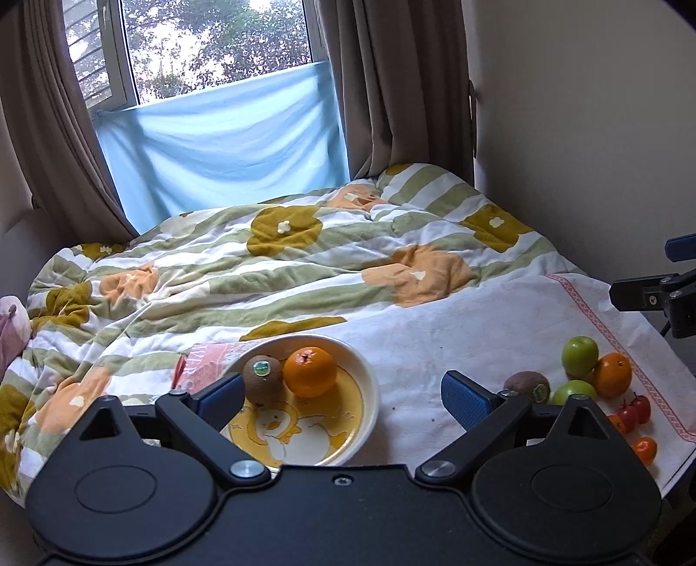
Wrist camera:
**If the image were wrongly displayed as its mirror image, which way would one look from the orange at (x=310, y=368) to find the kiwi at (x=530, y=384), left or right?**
Left

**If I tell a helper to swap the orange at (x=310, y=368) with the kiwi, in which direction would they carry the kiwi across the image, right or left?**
Left

